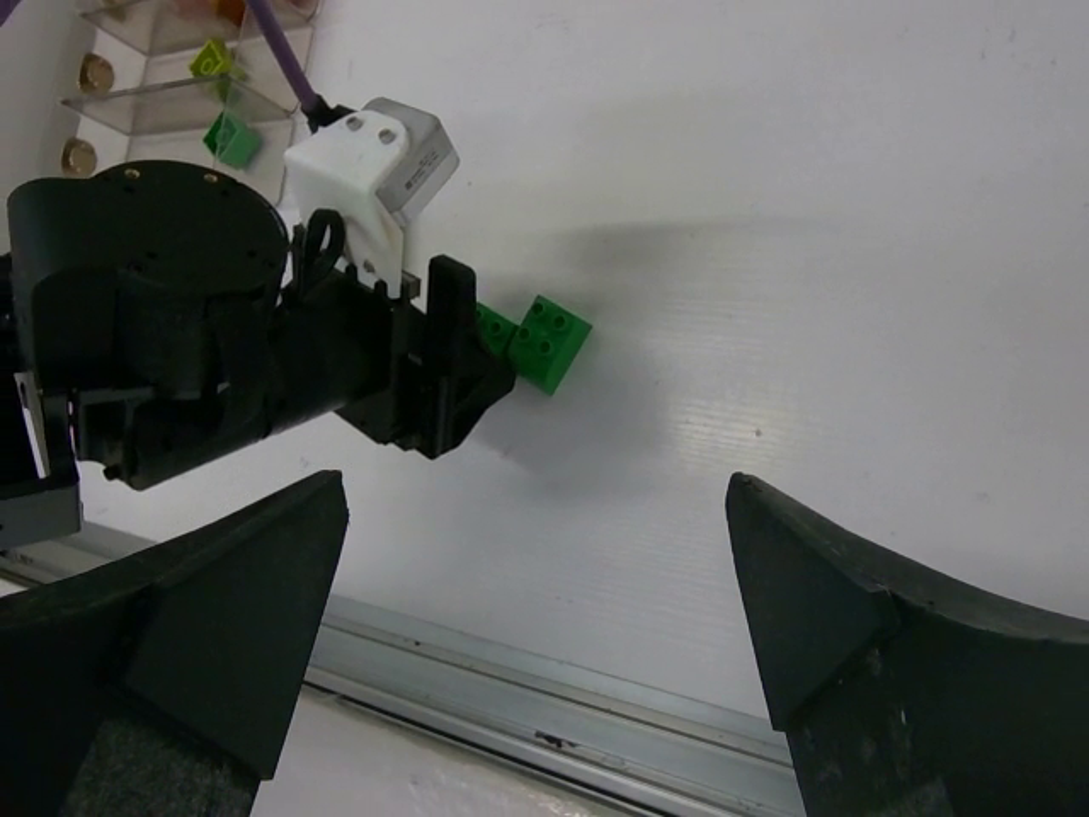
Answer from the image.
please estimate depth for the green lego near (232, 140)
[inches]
19.8 inches
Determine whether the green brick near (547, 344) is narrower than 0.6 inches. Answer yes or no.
No
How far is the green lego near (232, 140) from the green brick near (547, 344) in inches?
12.7 inches
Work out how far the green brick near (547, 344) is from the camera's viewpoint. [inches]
14.6 inches
